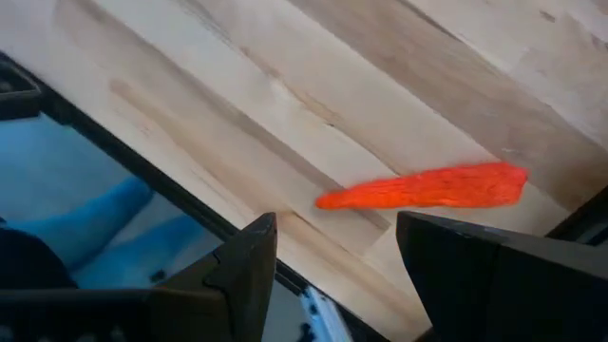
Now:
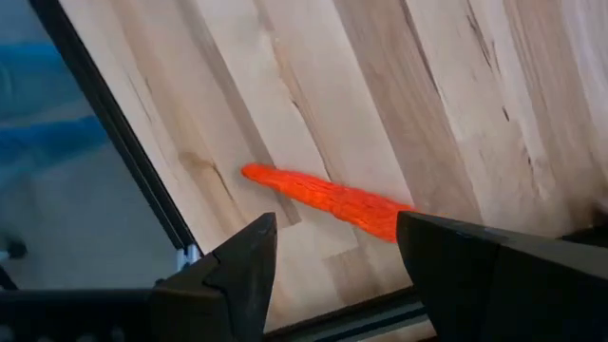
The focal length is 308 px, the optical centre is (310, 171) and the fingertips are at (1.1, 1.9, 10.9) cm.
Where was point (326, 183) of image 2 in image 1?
[396, 180]
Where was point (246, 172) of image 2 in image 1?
[320, 204]
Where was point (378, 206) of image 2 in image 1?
[457, 177]
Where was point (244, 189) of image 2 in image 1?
[326, 219]
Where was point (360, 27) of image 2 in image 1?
[350, 26]
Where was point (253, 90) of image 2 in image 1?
[290, 133]
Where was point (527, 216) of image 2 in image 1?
out of view
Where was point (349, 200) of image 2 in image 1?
[425, 186]
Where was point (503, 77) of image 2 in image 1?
out of view
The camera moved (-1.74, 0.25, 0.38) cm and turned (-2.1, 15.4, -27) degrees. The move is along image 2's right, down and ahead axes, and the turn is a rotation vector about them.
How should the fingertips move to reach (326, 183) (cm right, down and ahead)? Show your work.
Match in image 1: (396, 180)
Lens distortion: small
With the camera's turn undone = (396, 180) rotated by (2.1, -15.4, 27) degrees = (304, 187)
Parallax in x = 304 - 326 = -22 px
Pixels from centre = 304 - 310 = -6 px
Depth = (focal length * move right - pixels from centre * move ahead) / parallax = (308 * (-1.74) - (-6) * 0.38) / (-22) = (-535.92 - (-2.28)) / (-22) = -533.64 / (-22) = 24.3 cm
Right of the camera = (x - centre x) * depth / focal length = (326 - 310) * 24.3 / 308 = 1.3 cm
Down from the camera = (y - centre y) * depth / focal length = (183 - 171) * 24.3 / 308 = 0.9 cm
From the fingertips = (right, down, depth) - fingertips = (1.3, 0.9, 24.3) - (1.1, 1.9, 10.9) = (0.2, -1.0, 13.4) cm
Between the fingers? no
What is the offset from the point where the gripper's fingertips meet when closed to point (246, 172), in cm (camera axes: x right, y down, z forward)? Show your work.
Match in image 1: (320, 204)
Lens distortion: small
With the camera's turn undone = (320, 204) rotated by (2.1, -15.4, 27) degrees = (225, 175)
Parallax in x = 225 - 246 = -21 px
Pixels from centre = 225 - 310 = -85 px
Depth = (focal length * move right - pixels from centre * move ahead) / parallax = (308 * (-1.74) - (-85) * 0.38) / (-21) = (-535.92 - (-32.3)) / (-21) = -503.62 / (-21) = 24.0 cm
Right of the camera = (x - centre x) * depth / focal length = (246 - 310) * 24.0 / 308 = -5.0 cm
Down from the camera = (y - centre y) * depth / focal length = (172 - 171) * 24.0 / 308 = 0.1 cm
From the fingertips = (right, down, depth) - fingertips = (-5.0, 0.1, 24.0) - (1.1, 1.9, 10.9) = (-6.1, -1.8, 13.1) cm
Between the fingers? no
